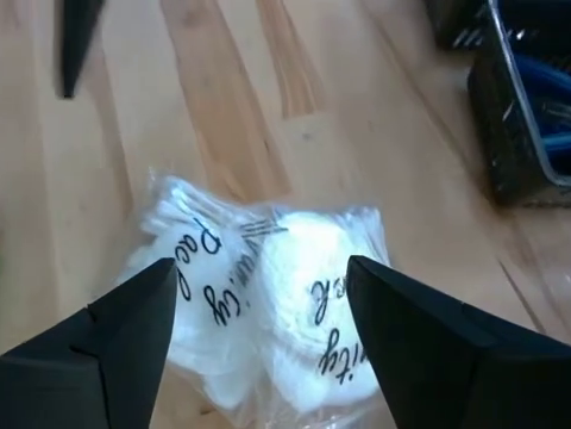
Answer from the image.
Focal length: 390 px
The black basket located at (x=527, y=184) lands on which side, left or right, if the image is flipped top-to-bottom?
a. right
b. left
a. right
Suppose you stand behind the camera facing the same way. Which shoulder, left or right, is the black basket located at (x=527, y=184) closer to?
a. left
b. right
b. right
